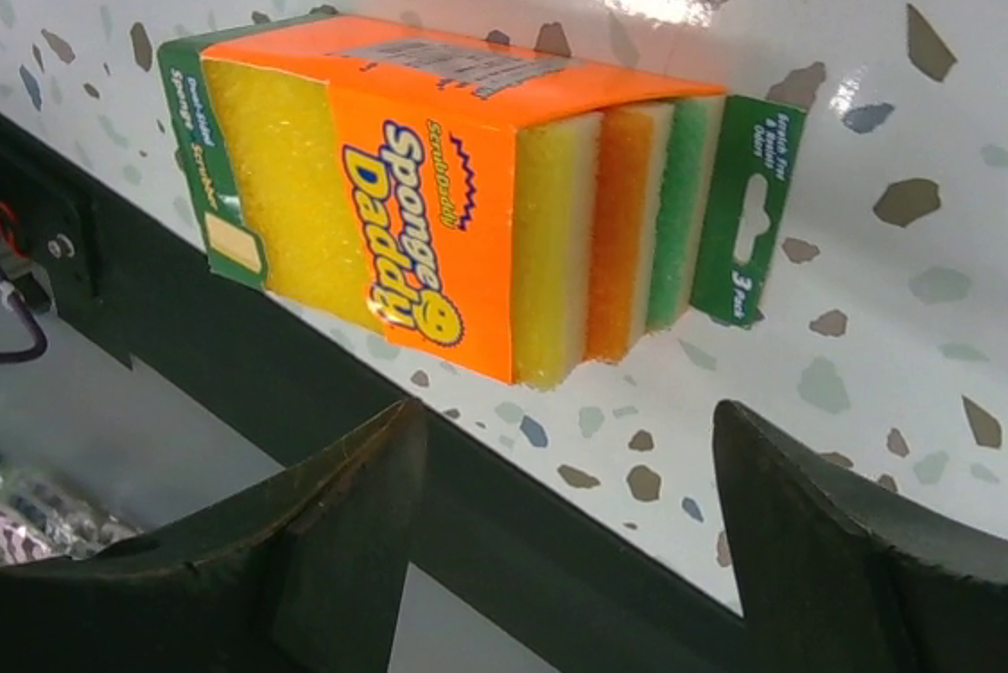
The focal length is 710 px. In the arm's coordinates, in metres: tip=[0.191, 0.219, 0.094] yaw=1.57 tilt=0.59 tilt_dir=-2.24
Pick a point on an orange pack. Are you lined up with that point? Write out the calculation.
Orange pack: at (347, 144)
Where the gripper would land: (680, 287)
Gap right in the image: about -0.070 m
Gap up in the image: about 0.044 m
Image right, in the arm's axes = (cos(yaw), sin(yaw)) = (cos(1.57), sin(1.57)) = (0.001, 1.000)
Image up, in the arm's axes = (-sin(yaw), cos(yaw)) = (-1.000, 0.001)
Move = gap right * image right + gap up * image up = -0.070 * (0.001, 1.000) + 0.044 * (-1.000, 0.001) = (-0.044, -0.070) m
New position = tip + move = (0.191, 0.219) + (-0.044, -0.070) = (0.147, 0.149) m
Length of the move = sqrt((-0.044)^2 + (-0.070)^2) = 0.083 m
Lined up (within 0.02 m)? 0.083 >= 0.02, so no
